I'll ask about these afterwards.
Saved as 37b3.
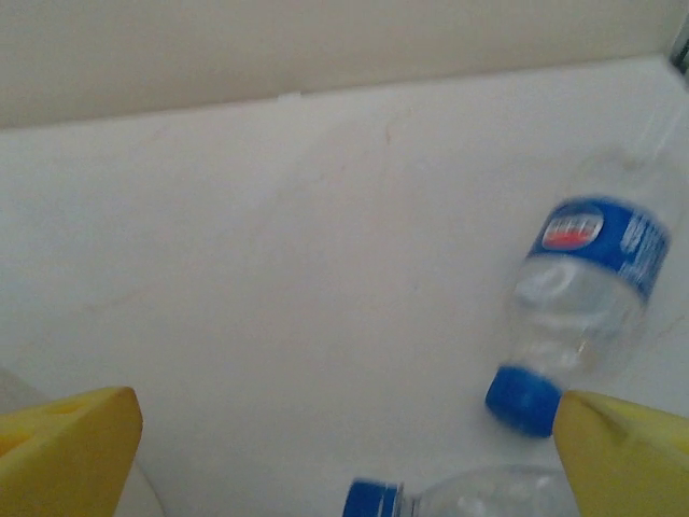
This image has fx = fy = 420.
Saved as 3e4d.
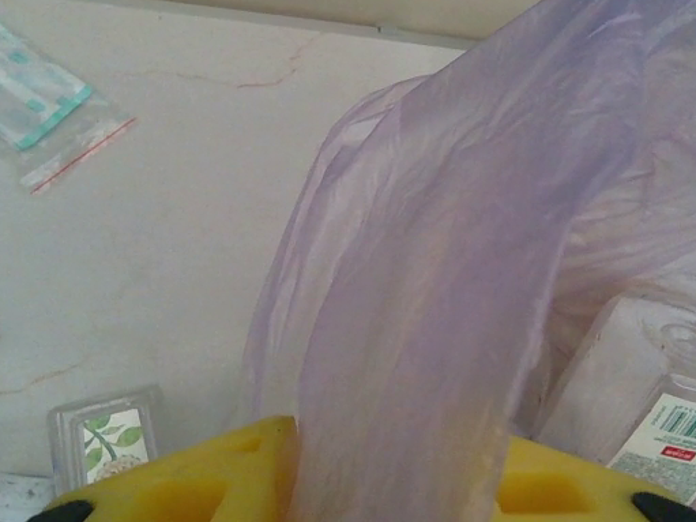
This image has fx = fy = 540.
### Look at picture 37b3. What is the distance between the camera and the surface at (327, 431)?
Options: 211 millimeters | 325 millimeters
211 millimeters

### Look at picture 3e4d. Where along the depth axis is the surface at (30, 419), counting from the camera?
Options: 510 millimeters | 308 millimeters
308 millimeters

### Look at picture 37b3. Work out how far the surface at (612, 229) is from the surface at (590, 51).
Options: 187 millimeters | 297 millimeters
297 millimeters

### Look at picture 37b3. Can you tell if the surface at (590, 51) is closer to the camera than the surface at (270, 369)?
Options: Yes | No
No

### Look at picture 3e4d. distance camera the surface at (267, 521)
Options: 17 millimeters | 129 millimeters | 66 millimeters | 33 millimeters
66 millimeters

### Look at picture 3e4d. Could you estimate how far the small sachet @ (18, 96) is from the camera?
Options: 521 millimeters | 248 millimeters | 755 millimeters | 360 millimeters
360 millimeters

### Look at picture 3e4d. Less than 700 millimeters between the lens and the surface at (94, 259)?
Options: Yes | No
Yes

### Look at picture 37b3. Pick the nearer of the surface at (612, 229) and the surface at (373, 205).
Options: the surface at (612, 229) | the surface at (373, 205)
the surface at (612, 229)

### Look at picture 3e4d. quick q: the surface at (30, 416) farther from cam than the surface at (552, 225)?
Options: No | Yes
Yes

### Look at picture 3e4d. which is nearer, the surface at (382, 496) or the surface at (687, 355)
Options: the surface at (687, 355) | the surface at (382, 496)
the surface at (382, 496)

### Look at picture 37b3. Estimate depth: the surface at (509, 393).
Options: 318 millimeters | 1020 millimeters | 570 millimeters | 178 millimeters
178 millimeters

